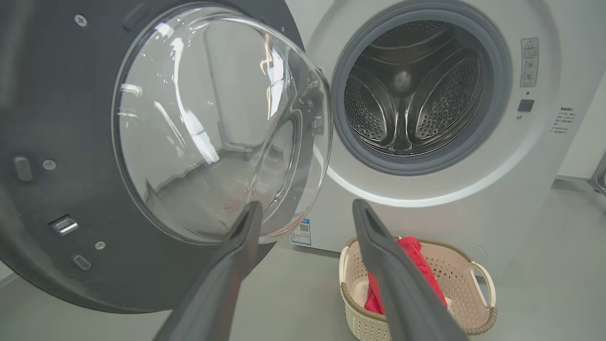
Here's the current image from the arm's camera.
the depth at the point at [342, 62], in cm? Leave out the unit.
46.9
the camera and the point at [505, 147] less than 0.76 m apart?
yep
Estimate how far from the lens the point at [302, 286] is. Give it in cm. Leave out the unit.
58.4
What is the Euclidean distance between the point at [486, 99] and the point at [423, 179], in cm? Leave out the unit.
20.2
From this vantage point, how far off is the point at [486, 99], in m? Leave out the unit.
0.423
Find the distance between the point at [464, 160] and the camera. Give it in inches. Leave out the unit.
19.3
